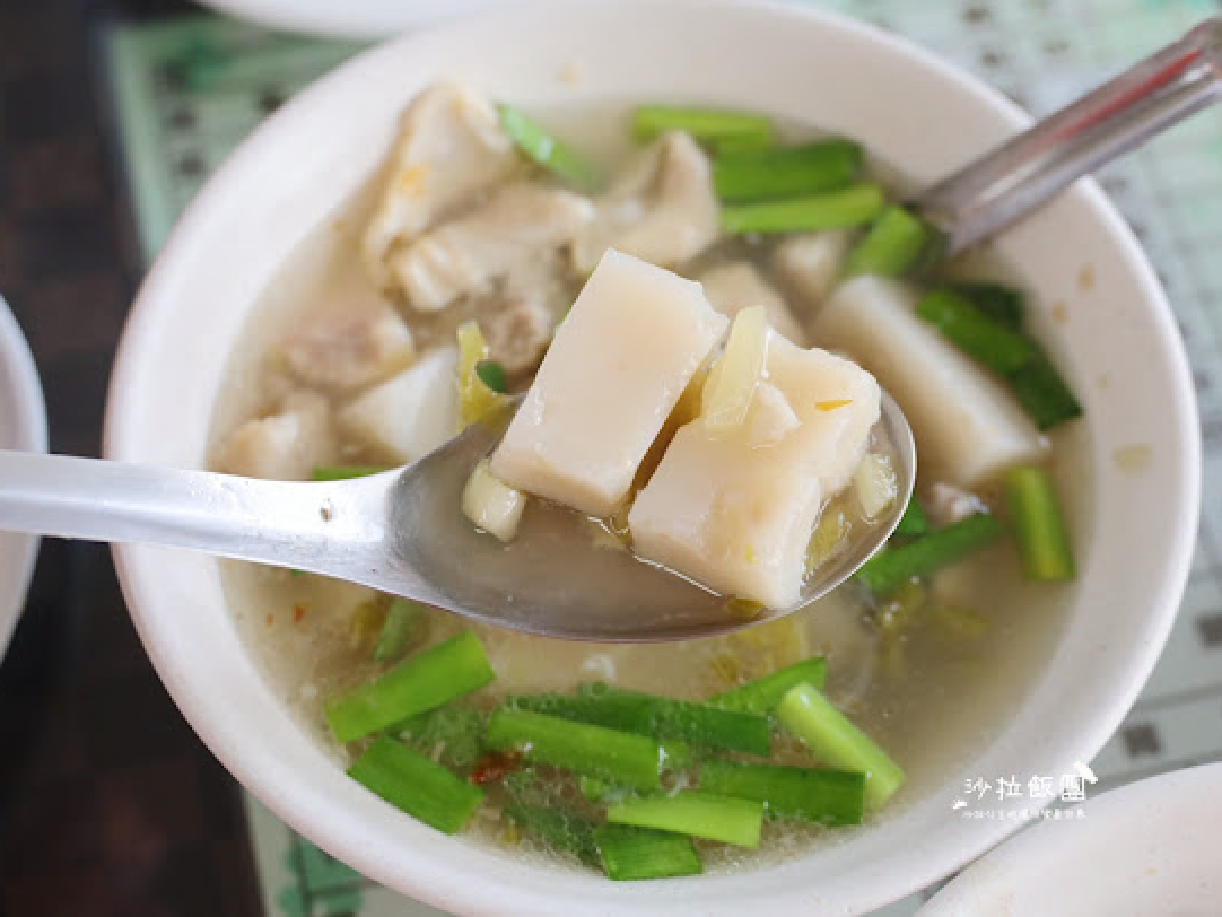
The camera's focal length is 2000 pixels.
Taking its longest dimension, the rice cake piece at (757, 482) measures about 35 mm.
From the image, the width of the rice cake piece at (757, 482) is estimated at 21 mm.
